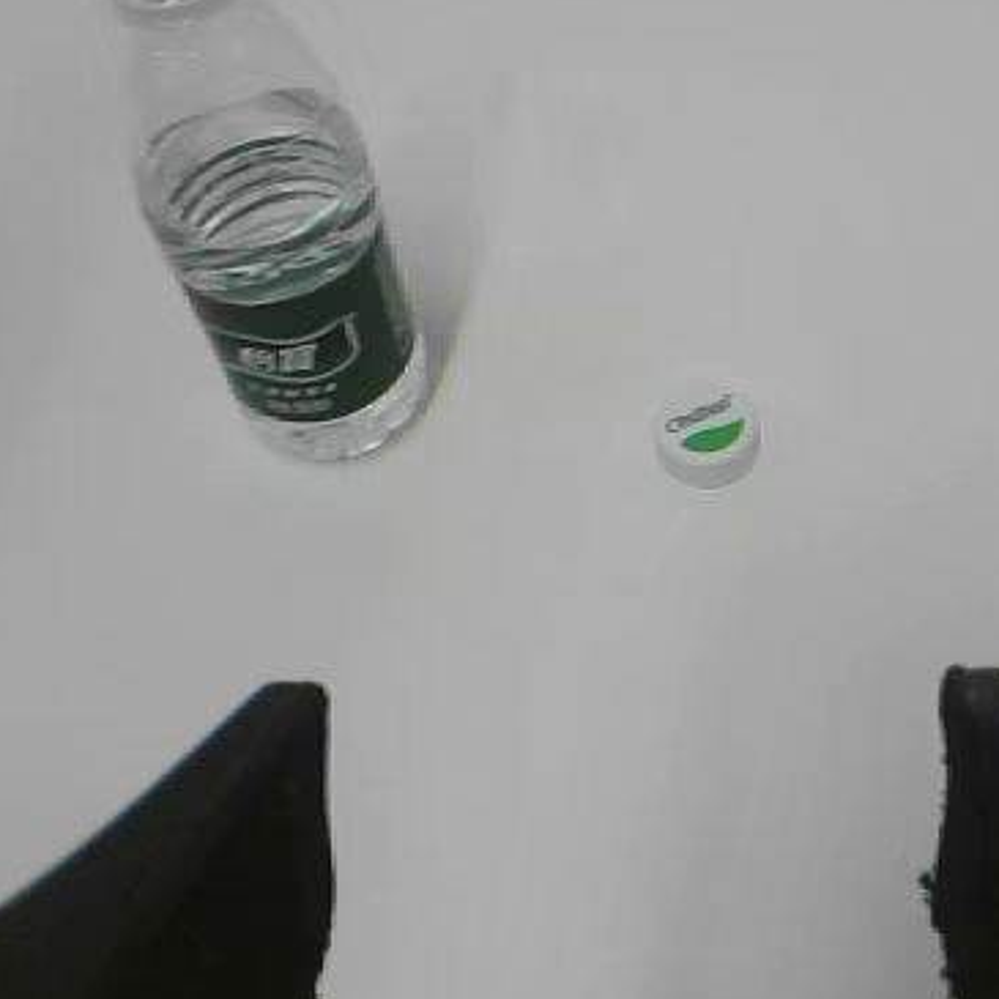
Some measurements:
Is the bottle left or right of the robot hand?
left
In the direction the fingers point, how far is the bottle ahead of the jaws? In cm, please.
23.9 cm
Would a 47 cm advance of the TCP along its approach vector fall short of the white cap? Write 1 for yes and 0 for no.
0
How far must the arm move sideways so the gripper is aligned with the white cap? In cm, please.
right: 2.6 cm
